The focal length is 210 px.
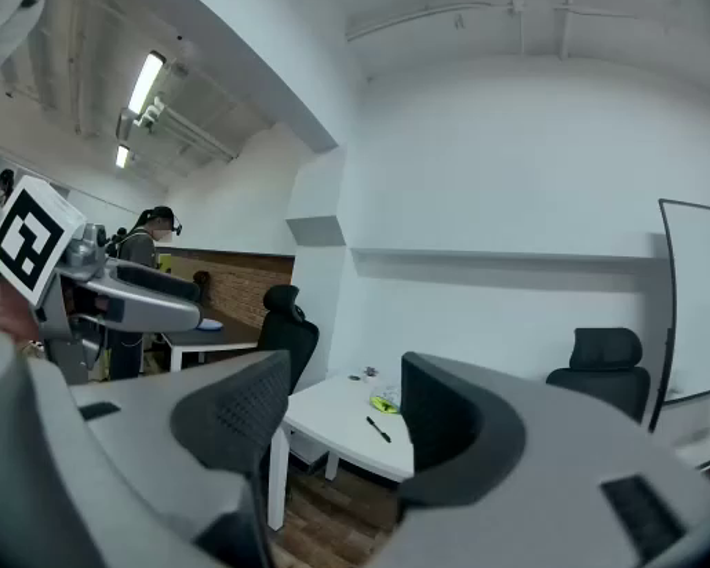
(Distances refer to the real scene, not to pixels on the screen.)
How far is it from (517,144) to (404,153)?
691mm

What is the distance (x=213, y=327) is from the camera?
141.9 centimetres

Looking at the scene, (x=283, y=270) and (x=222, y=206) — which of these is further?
(x=222, y=206)

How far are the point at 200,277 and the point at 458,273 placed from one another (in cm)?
275.9

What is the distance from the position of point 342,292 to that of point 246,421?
1.15 meters

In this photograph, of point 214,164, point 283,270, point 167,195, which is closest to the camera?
point 283,270

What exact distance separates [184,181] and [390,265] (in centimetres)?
480.8

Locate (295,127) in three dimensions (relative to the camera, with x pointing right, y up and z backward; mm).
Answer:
(-371, 967, -1046)

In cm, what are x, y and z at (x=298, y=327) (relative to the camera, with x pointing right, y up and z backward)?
(-30.3, -23.9, -110.6)

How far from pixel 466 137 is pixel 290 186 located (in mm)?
1425

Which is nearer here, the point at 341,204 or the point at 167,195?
the point at 341,204

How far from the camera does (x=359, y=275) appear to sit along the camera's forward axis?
1.36 metres

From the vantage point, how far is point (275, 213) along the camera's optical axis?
167.9cm

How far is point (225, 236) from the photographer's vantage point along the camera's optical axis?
200.9cm

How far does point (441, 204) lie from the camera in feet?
3.35

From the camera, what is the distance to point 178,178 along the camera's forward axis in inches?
130.24

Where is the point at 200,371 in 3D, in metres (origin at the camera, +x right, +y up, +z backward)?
(-0.067, -0.041, -0.078)

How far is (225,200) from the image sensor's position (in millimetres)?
2161

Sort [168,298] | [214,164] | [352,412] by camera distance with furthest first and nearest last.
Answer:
[214,164] → [352,412] → [168,298]

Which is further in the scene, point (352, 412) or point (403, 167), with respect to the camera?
point (403, 167)

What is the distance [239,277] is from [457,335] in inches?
79.16

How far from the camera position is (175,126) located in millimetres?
1543

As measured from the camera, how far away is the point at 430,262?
1.17m
